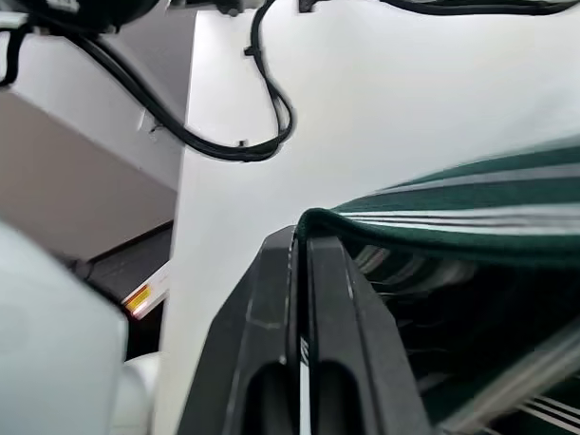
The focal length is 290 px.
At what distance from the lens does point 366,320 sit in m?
0.058

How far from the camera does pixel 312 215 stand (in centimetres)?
8.8

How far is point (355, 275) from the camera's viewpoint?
0.218 ft

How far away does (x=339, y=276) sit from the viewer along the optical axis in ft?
0.215

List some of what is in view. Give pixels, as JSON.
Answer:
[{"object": "shirt", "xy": [443, 205]}]

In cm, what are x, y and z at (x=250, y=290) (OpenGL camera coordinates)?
(-0.9, -1.6, -6.4)

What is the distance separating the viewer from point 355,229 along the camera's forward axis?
8.8 cm

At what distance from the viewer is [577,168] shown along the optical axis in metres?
0.118

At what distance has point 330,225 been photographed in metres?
0.086

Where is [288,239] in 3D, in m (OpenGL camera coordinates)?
(0.000, -0.006, -0.079)

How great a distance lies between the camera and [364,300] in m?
0.061
